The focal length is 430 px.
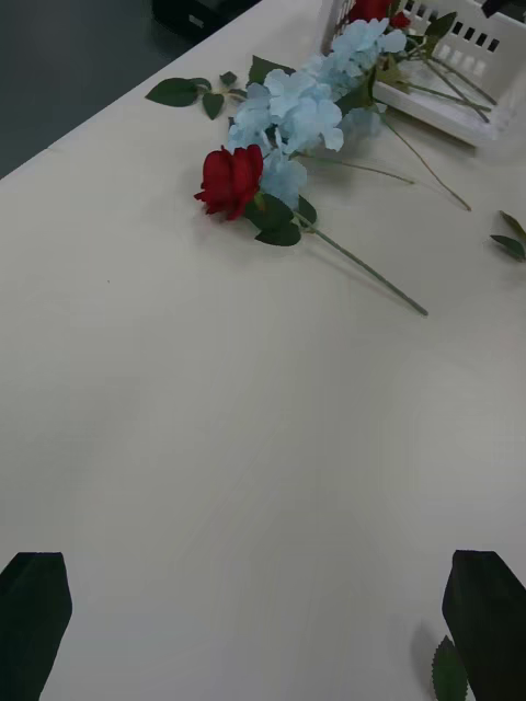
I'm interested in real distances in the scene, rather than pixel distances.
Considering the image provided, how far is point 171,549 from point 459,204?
61.0 cm

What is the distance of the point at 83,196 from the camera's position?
1.615 feet

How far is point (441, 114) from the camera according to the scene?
686 mm

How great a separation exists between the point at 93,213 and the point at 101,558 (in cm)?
35.9

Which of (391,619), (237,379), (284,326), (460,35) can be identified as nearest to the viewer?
(391,619)

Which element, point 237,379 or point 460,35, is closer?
point 237,379

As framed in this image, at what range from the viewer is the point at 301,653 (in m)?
0.320

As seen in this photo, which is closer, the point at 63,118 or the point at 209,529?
the point at 209,529

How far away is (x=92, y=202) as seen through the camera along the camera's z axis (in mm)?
492

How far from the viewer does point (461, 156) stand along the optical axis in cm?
71.1

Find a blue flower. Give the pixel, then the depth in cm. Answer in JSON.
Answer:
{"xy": [290, 111], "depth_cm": 49.5}

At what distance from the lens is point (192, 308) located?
44.9 cm

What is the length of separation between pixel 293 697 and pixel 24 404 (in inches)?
12.19

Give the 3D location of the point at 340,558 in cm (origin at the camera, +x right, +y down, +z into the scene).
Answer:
(6.7, 17.5, 35.9)

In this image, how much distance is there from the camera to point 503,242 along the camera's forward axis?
0.604 metres

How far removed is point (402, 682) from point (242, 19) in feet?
3.239

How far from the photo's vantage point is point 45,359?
389 millimetres

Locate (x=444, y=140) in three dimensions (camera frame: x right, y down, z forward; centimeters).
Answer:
(31.2, -35.8, 72.3)
